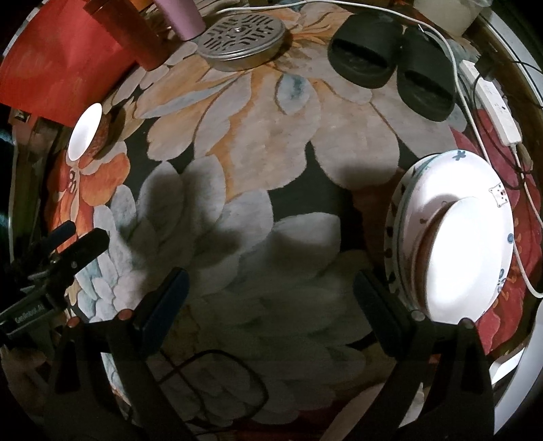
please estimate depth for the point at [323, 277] 0.206 m.
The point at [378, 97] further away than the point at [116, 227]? No.
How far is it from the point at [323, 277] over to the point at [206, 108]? 0.262 m.
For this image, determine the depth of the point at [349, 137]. 0.217 m.
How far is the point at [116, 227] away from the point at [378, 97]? 0.420 m.
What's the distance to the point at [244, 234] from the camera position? 0.224 m.
